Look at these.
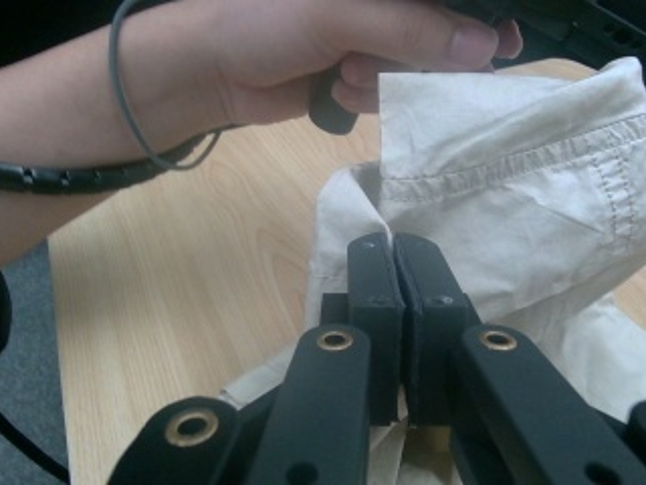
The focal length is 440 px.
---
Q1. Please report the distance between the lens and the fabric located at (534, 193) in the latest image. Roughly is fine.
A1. Roughly 0.12 meters.

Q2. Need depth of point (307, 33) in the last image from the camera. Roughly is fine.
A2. That's 0.17 meters.

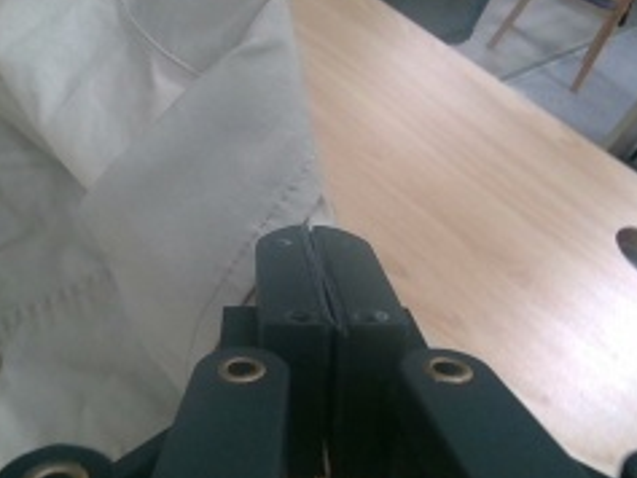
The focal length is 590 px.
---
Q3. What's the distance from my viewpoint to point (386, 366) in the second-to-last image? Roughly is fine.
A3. Roughly 0.08 meters.

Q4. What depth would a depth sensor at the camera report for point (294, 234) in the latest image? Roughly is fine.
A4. Estimated at 0.11 meters.

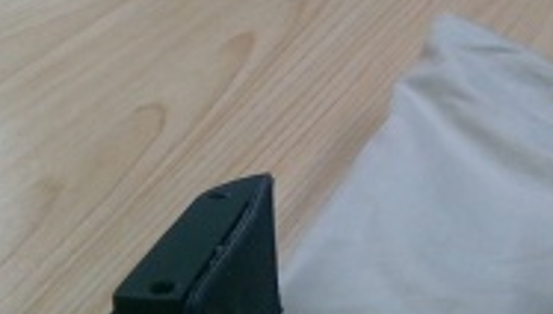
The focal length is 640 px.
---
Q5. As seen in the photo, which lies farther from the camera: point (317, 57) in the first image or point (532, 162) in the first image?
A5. Looks like point (317, 57) in the first image.

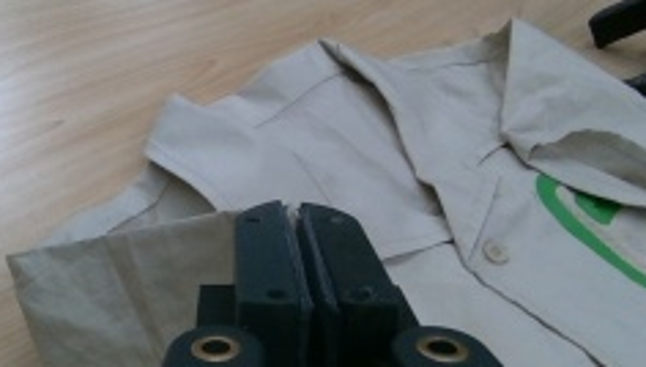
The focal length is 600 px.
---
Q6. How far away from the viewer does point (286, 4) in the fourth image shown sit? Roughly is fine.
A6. Roughly 0.41 meters.

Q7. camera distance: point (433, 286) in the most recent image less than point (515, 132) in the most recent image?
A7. yes

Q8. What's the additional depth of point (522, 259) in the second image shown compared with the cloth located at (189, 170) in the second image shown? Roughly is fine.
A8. By about 0.21 meters.

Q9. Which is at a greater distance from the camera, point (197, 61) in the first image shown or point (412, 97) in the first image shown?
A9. Point (197, 61) in the first image shown is farther.

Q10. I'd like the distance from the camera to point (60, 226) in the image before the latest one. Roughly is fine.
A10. About 0.19 meters.

